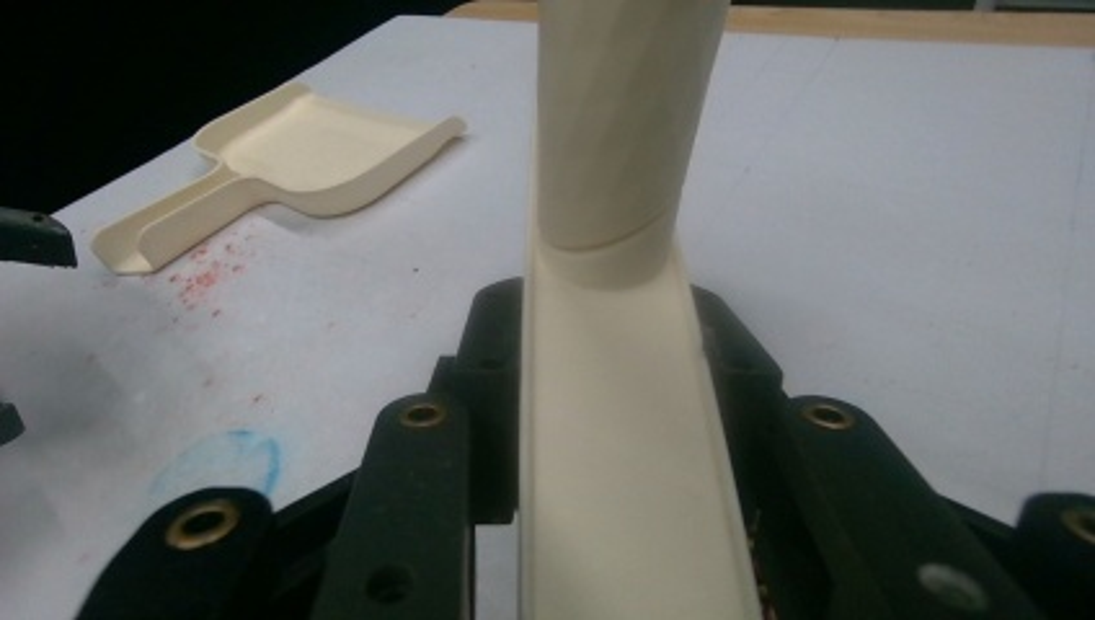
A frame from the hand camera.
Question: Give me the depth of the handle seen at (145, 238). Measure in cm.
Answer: 28.6 cm

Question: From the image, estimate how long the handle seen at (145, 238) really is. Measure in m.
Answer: 0.086 m

